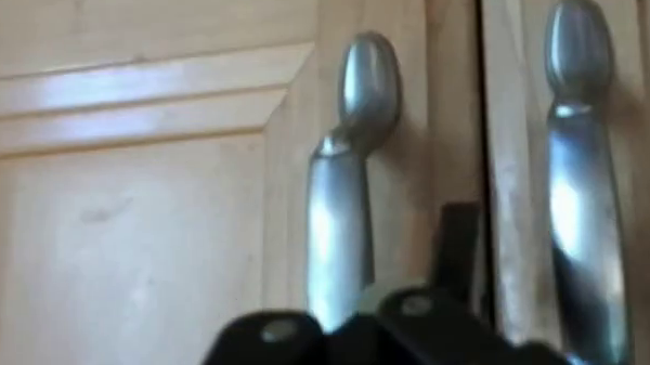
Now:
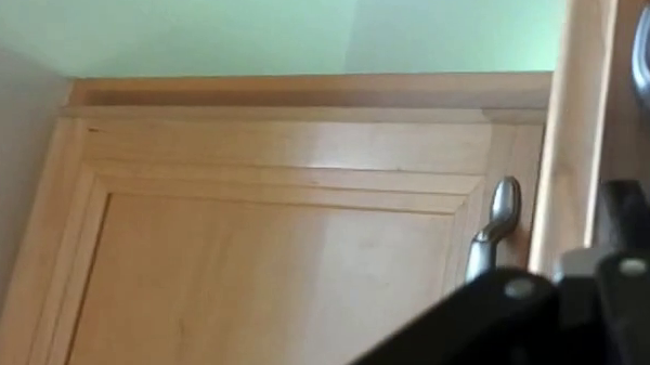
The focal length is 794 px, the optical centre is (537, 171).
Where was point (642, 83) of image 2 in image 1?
moved
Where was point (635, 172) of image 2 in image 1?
moved
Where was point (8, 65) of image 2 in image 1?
out of view
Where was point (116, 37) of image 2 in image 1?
out of view
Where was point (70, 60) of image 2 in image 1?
out of view
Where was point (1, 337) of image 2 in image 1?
out of view
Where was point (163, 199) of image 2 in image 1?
out of view
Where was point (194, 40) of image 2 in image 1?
out of view
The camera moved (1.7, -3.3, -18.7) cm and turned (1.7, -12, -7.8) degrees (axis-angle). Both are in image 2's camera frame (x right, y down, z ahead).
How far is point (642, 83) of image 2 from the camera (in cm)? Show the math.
In image 1: it moved, so can't triangulate
Depth by eye ≈ 17.9 cm
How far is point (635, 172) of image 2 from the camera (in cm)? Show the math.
In image 1: it moved, so can't triangulate
Depth by eye ≈ 17.9 cm
